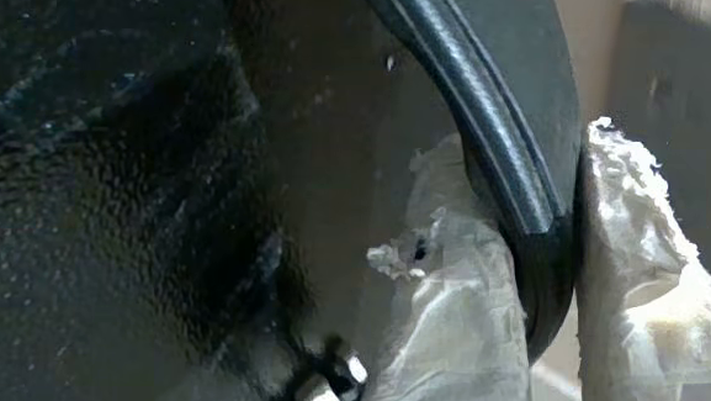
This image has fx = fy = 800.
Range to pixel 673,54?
Around 0.293m.
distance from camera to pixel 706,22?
0.274m or so.
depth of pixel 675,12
0.279m or so.
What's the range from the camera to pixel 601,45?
Around 0.312m.
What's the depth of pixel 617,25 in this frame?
0.301m or so.
